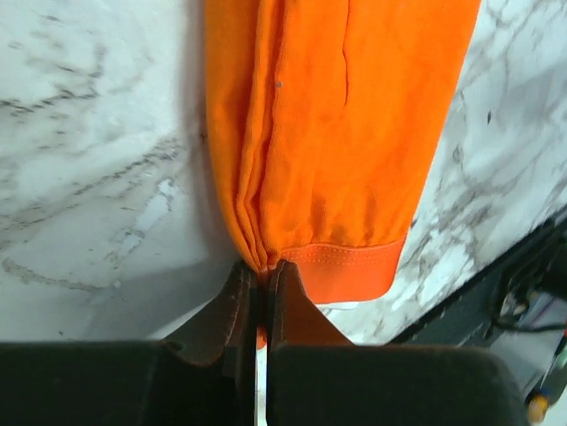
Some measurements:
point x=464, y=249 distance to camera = 28.5 centimeters
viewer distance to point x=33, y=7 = 8.4 centimeters
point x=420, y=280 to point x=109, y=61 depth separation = 16.3 centimeters
